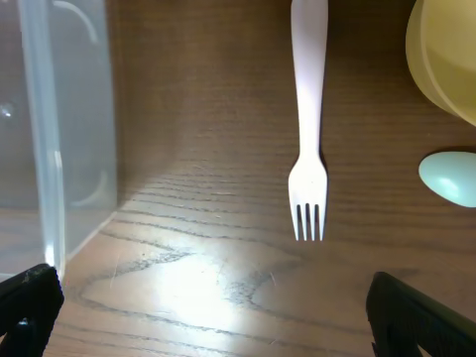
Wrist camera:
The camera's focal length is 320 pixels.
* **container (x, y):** (44, 118)
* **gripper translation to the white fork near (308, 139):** 65 millimetres to the right, 6 millimetres up, 131 millimetres forward
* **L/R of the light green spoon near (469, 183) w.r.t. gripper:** right
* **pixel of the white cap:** white cap not visible
